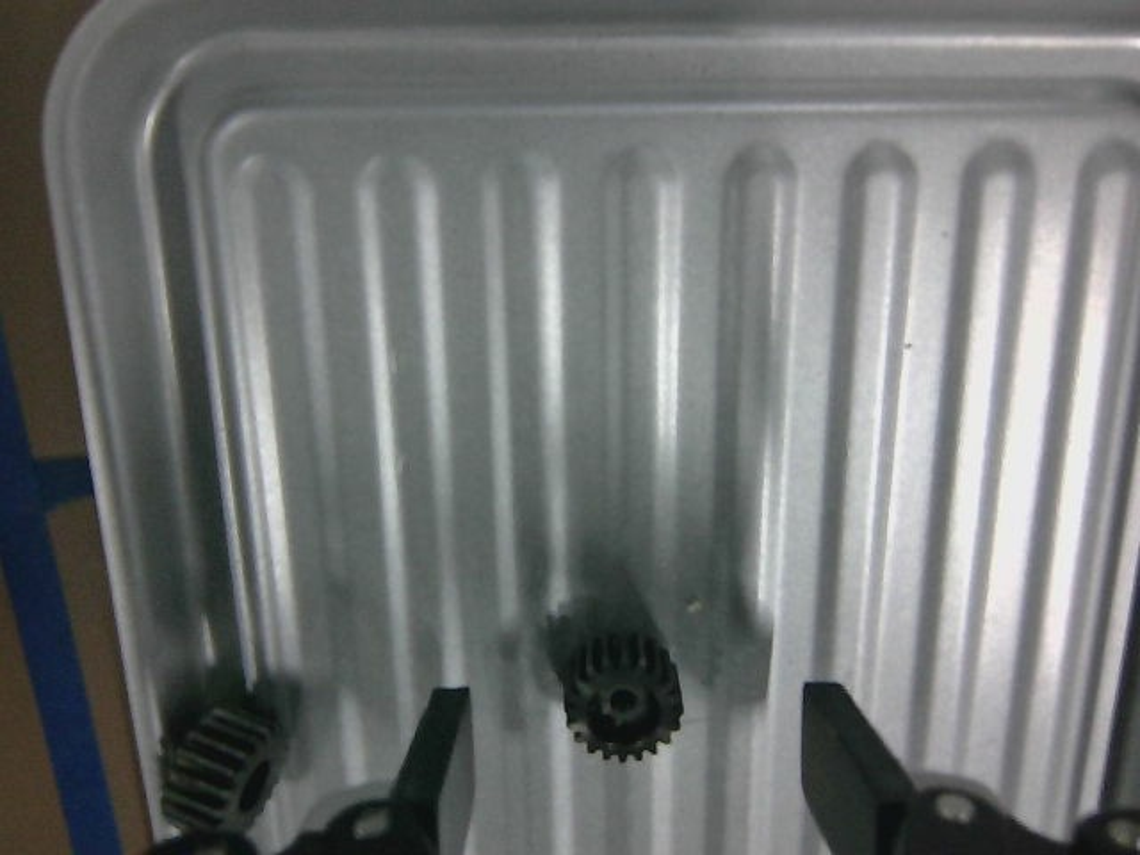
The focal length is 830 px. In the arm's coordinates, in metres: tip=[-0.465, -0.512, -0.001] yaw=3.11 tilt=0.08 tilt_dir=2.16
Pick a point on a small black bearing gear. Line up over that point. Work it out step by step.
Small black bearing gear: at (624, 686)
Where the gripper would land: (634, 725)
Gap right in the picture ≈ -0.002 m
Gap up in the picture ≈ 0.012 m
Picture right, in the arm's axes = (cos(yaw), sin(yaw)) = (cos(3.11), sin(3.11)) = (-1.000, 0.032)
Picture up, in the arm's axes = (-sin(yaw), cos(yaw)) = (-0.032, -1.000)
Move = gap right * picture right + gap up * picture up = -0.002 * (-1.000, 0.032) + 0.012 * (-0.032, -1.000) = (0.002, -0.012) m
Target = tip + move = (-0.465, -0.512) + (0.002, -0.012) = (-0.463, -0.524) m
Length of the move = sqrt(0.002^2 + (-0.012)^2) = 0.012 m
Already lined up (within 0.02 m)? 0.012 < 0.02, so yes
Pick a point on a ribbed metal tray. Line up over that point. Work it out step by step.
Ribbed metal tray: at (476, 319)
Where the gripper would land: (634, 725)
Gap right in the picture ≈ -0.028 m
Gap up in the picture ≈ 0.079 m
Picture right, in the arm's axes = (cos(yaw), sin(yaw)) = (cos(3.11), sin(3.11)) = (-1.000, 0.032)
Picture up, in the arm's axes = (-sin(yaw), cos(yaw)) = (-0.032, -1.000)
Move = gap right * picture right + gap up * picture up = -0.028 * (-1.000, 0.032) + 0.079 * (-0.032, -1.000) = (0.025, -0.080) m
Target = tip + move = (-0.465, -0.512) + (0.025, -0.080) = (-0.440, -0.592) m
Length of the move = sqrt(0.025^2 + (-0.080)^2) = 0.084 m
Already lined up (within 0.02 m)? 0.084 >= 0.02, so no
